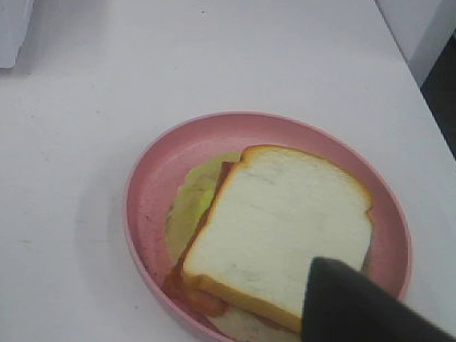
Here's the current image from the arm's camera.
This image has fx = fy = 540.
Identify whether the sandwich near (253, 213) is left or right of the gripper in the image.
Hmm, right.
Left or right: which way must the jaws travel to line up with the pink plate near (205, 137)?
Right.
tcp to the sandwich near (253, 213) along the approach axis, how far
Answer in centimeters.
Approx. 23.3 cm.
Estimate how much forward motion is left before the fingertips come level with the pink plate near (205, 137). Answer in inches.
Looks like 13.2 in.
